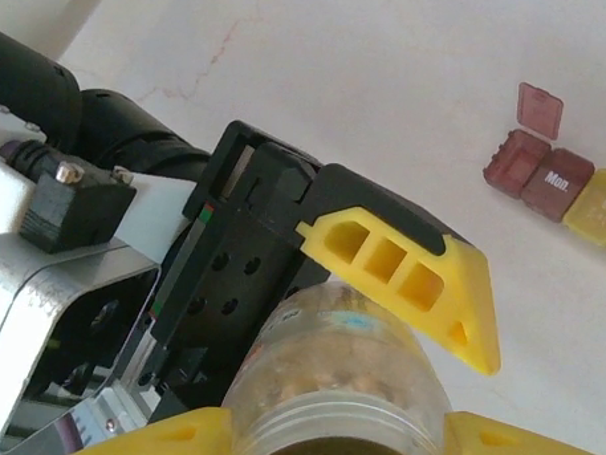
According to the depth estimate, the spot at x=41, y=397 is 11.4 cm from the camera.
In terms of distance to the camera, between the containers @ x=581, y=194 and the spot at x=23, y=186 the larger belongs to the containers @ x=581, y=194.
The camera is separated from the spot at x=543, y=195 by 30.6 cm.
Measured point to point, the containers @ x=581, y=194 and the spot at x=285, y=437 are 28.0 cm apart.
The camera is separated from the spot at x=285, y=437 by 7.3 cm.
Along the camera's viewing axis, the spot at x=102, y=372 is 13.9 cm out.
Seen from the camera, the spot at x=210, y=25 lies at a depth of 50.9 cm.
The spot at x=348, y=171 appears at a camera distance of 13.8 cm.
